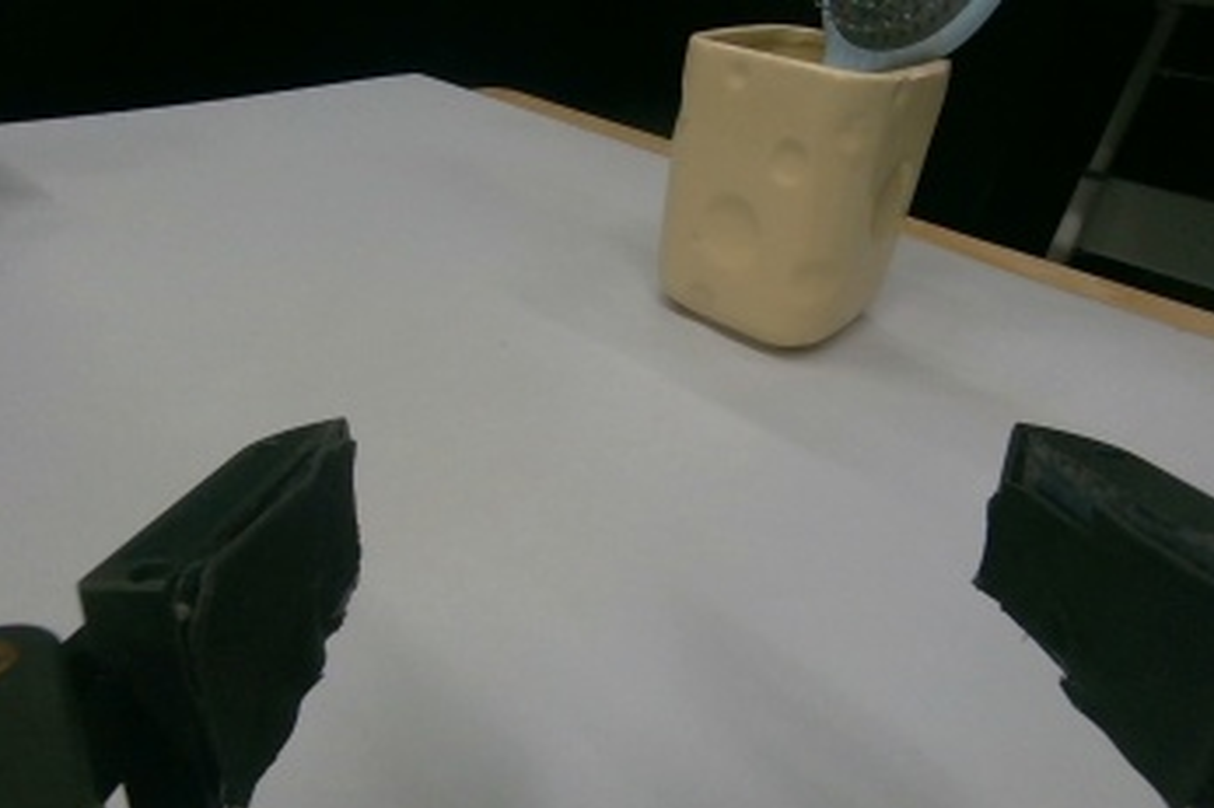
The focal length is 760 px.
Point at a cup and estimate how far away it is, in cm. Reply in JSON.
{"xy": [799, 187], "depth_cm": 27.4}
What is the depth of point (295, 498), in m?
0.075
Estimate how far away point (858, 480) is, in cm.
25.3
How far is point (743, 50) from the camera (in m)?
0.267
